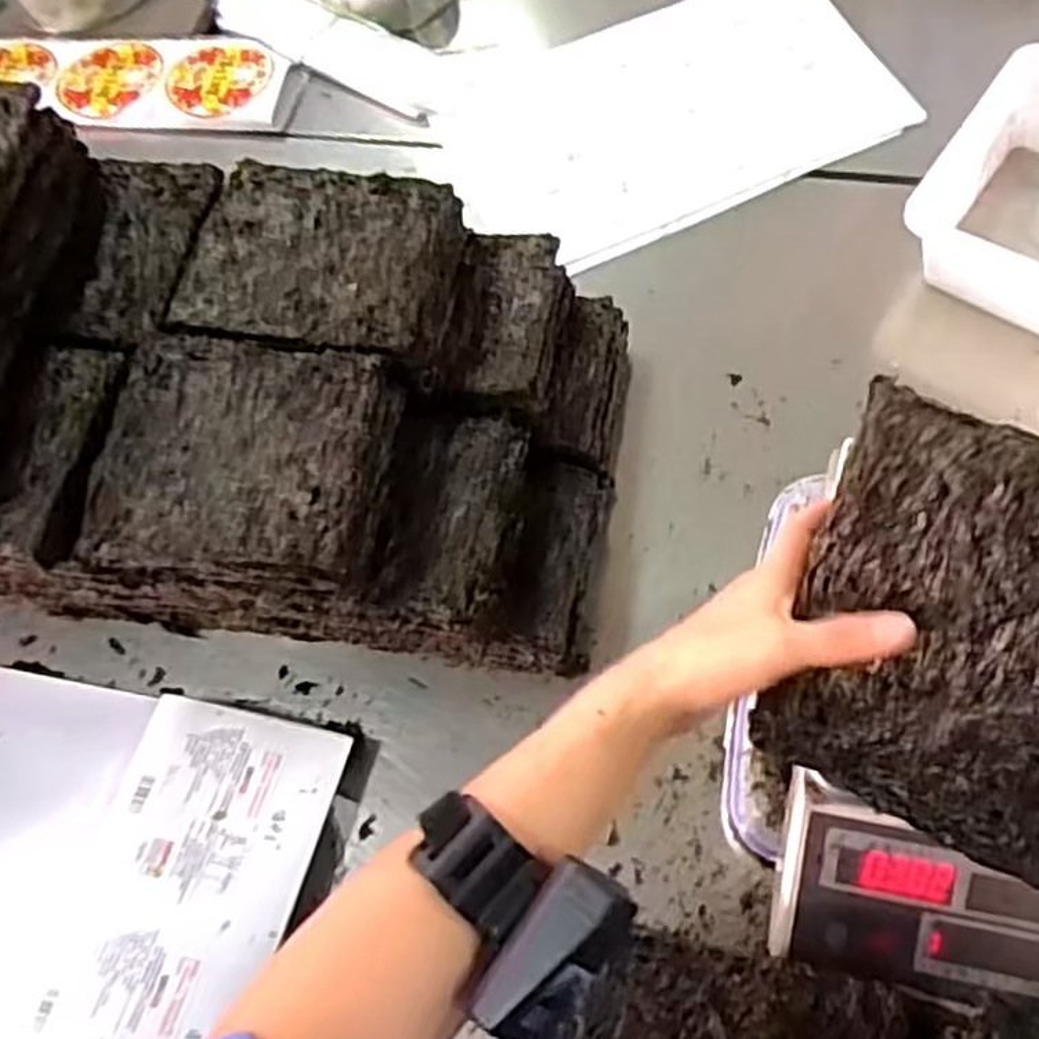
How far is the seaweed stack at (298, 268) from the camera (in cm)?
79.9
